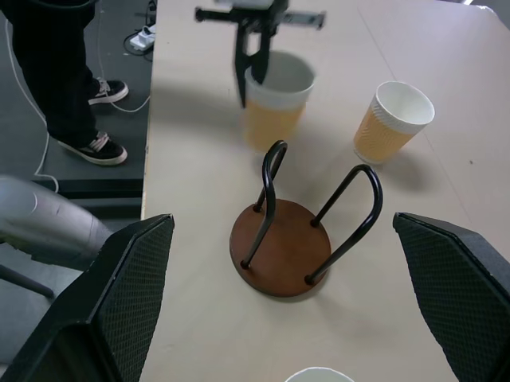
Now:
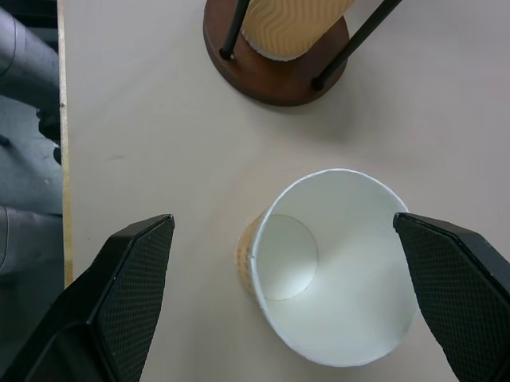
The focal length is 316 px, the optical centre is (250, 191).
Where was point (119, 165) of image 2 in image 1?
[171, 351]
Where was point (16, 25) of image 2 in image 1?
[93, 220]
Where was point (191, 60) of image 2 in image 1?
[221, 268]
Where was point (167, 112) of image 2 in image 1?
[205, 308]
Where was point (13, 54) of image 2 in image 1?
[87, 242]
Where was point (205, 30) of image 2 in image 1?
[231, 248]
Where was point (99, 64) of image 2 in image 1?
hidden
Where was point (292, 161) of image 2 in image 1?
[294, 341]
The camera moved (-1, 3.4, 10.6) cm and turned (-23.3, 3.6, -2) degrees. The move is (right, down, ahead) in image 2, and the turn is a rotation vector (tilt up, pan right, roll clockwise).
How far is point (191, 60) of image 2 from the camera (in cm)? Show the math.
In image 1: (221, 268)
Lens distortion: small
With the camera's turn undone = (221, 268) rotated by (23.3, -3.6, 2) degrees = (201, 136)
Disparity in y = 136 − 60 = 76 px
Pixels from centre = 136 − 191 = -55 px
Depth = (focal length × move down − pixels from centre × move ahead) / disparity = (316 × 3.4 − (-55) × 10.6) / 76 = (1074.4 − (-583)) / 76 = 1657.4 / 76 = 21.8 cm
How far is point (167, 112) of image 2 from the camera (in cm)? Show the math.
In image 1: (205, 308)
Lens distortion: small
With the camera's turn undone = (205, 308) rotated by (23.3, -3.6, 2) degrees = (186, 173)
Disparity in y = 173 − 112 = 61 px
Pixels from centre = 173 − 191 = -18 px
Depth = (focal length × move down − pixels from centre × move ahead) / disparity = (316 × 3.4 − (-18) × 10.6) / 61 = (1074.4 − (-190.8)) / 61 = 1265.2 / 61 = 20.7 cm
